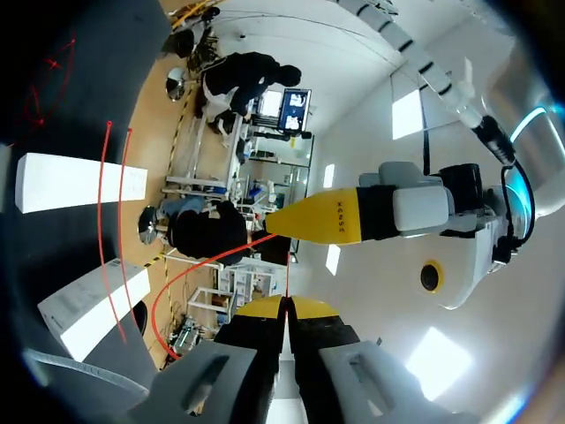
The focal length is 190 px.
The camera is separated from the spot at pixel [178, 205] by 1.53 metres.
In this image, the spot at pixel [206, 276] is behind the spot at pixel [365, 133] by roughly 0.70 metres.
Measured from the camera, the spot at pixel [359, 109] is 3.12 metres away.
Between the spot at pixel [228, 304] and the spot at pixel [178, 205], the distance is 3.51 metres.
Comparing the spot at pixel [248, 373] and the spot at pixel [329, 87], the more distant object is the spot at pixel [329, 87].
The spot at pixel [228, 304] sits 4.13 metres from the camera.
